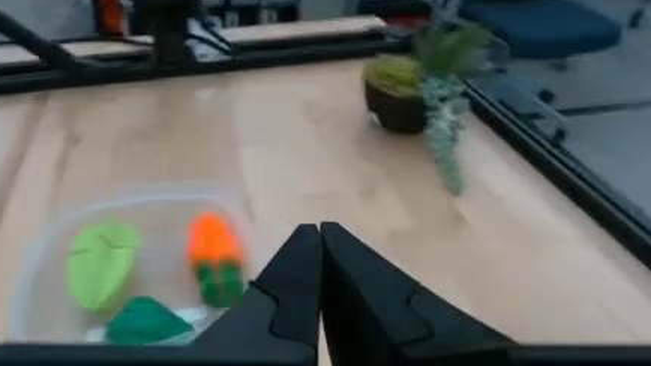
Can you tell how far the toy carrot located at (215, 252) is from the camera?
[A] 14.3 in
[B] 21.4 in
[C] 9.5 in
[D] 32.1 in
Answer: [A]
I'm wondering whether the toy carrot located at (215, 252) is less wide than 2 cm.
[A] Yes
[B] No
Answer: [B]
